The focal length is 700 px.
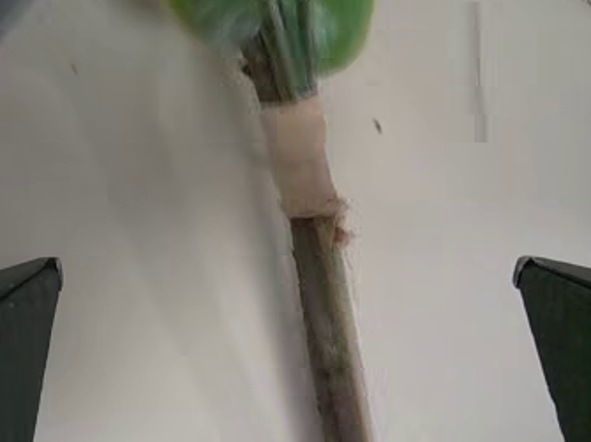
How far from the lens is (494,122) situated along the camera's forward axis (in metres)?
0.202

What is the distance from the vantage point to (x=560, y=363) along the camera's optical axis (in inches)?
3.87

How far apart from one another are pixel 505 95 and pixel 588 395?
130 millimetres

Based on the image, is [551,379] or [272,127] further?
[272,127]

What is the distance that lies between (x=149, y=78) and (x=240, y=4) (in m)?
0.031

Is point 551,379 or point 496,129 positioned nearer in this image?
point 551,379

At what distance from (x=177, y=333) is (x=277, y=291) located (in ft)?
0.088

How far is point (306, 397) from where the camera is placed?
161mm

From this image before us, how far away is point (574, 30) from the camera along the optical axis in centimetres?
22.5

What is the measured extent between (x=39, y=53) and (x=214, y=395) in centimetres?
7.9

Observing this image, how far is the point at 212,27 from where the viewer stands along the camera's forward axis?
0.417 feet

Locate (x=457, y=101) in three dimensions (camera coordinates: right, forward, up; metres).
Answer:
(0.043, 0.194, 0.032)

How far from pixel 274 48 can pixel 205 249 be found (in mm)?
46

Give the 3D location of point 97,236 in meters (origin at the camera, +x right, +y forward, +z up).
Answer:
(-0.039, 0.136, -0.003)

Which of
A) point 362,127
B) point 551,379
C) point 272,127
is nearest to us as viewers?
point 551,379

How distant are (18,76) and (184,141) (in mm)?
37

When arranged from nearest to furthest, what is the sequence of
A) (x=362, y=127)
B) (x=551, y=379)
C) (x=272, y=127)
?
(x=551, y=379)
(x=272, y=127)
(x=362, y=127)

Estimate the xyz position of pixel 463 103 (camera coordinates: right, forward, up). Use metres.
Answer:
(0.045, 0.195, 0.032)

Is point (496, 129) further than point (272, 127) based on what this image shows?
Yes

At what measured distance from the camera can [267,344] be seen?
157mm

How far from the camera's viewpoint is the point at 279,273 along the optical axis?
0.160m

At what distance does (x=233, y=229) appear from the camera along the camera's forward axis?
154mm

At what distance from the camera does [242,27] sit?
127 millimetres
